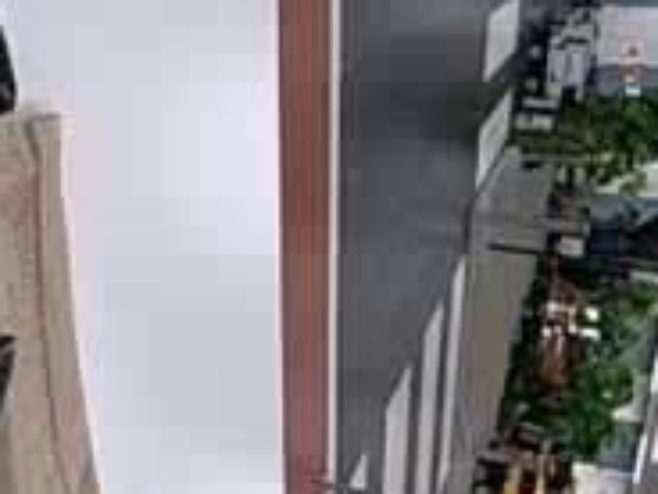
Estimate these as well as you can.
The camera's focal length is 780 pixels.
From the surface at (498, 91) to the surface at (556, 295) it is 760 cm.
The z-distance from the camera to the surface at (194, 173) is 34 cm.
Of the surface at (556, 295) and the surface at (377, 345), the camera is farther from the surface at (556, 295).
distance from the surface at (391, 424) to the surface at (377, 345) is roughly 83 cm
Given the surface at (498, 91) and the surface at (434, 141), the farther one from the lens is the surface at (498, 91).
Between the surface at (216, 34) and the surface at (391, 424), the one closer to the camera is the surface at (216, 34).
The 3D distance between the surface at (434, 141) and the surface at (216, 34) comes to 462 cm.
